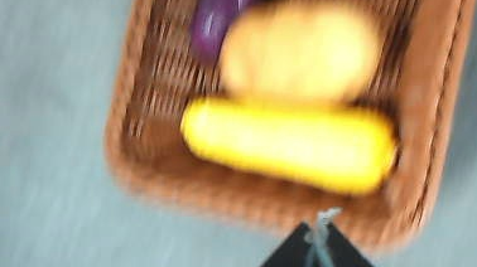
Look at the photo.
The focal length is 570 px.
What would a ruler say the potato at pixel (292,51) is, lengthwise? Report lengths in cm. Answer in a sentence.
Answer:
I'd guess 9.0 centimeters.
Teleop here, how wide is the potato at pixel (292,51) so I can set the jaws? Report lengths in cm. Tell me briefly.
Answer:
5.9 centimeters wide.
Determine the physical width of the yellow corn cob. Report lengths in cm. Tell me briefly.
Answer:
Maybe 4.2 centimeters.
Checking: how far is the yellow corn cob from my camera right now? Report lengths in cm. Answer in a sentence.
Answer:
It's roughly 31.9 centimeters from the lens.
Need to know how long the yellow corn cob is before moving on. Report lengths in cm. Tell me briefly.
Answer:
12.7 centimeters end to end.
